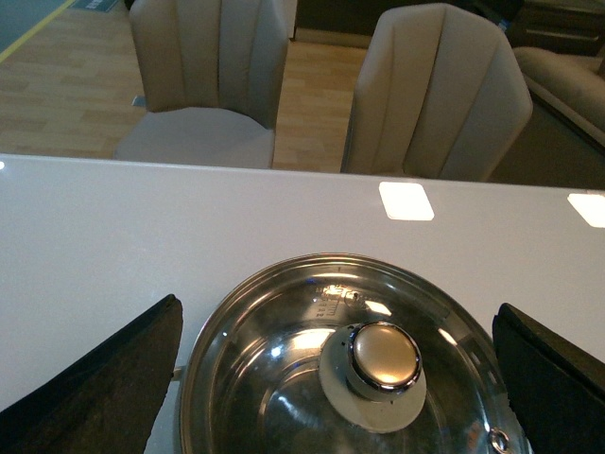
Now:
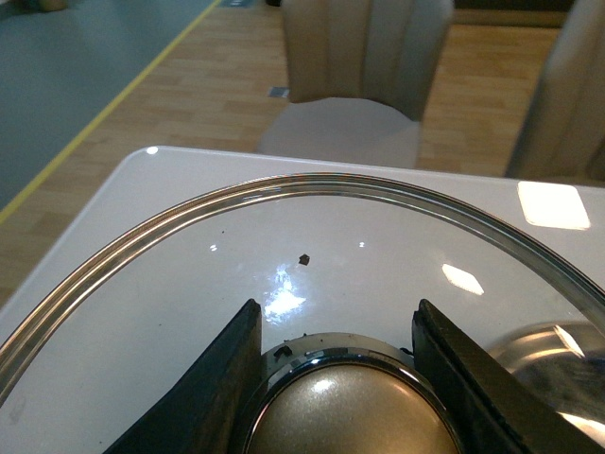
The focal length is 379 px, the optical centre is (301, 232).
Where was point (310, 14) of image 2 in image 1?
[160, 27]
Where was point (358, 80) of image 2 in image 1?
[215, 91]
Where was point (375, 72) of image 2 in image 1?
[230, 84]
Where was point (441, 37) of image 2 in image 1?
[281, 55]
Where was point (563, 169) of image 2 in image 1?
[386, 167]
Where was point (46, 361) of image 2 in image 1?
out of view
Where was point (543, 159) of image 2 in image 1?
[368, 158]
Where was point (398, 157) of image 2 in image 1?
[253, 161]
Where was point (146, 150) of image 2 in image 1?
out of view
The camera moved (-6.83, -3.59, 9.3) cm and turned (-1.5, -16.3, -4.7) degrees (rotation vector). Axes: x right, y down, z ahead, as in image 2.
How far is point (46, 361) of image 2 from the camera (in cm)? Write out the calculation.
Same point in image 1: out of view, so can't triangulate
Depth: about 14.1 cm
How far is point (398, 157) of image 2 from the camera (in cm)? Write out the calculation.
Same point in image 1: (253, 161)
Lens distortion: small
With the camera's turn undone = (253, 161) rotated by (1.5, 16.3, 4.7) degrees = (368, 151)
Shift in x = 368 - 398 = -30 px
Pixels from centre = 368 - 301 = 67 px
Depth = (focal length * move right - pixels from centre * move ahead) / shift = (379 * (-6.83) - 67 * 9.3) / (-30) = (-2588.57 - 623.1) / (-30) = -3211.67 / (-30) = 107.1 cm
